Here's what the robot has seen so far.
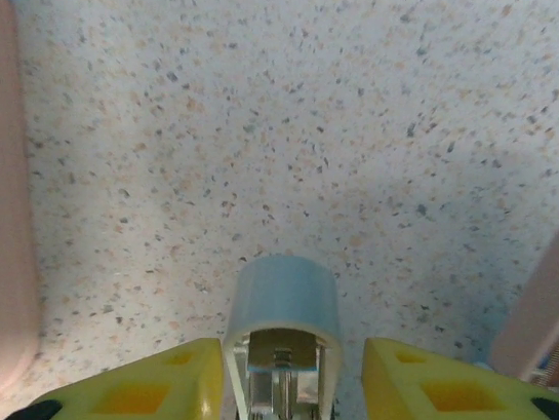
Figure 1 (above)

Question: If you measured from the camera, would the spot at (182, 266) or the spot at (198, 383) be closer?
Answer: The spot at (198, 383)

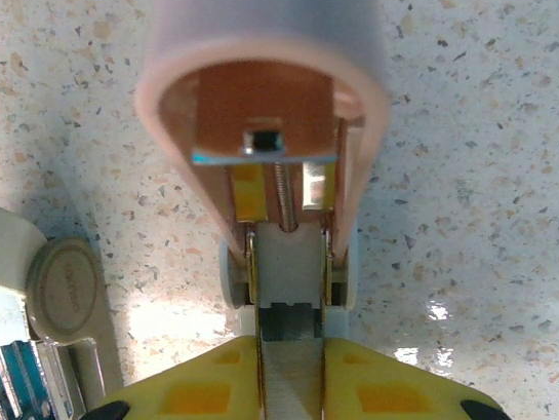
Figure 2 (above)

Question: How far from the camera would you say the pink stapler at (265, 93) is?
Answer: 1.9 inches

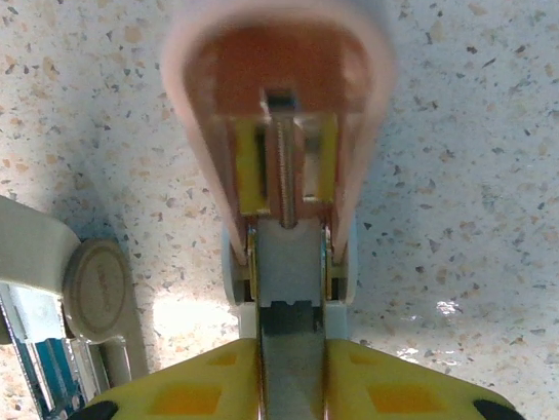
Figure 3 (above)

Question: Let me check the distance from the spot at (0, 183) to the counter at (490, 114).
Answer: 5.1 inches

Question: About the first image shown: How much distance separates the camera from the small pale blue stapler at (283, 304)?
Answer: 2.8 inches

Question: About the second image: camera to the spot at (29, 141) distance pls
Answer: 4.1 inches

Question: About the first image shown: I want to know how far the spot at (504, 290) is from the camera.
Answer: 5.4 inches

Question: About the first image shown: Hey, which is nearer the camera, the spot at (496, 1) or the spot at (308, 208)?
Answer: The spot at (308, 208)

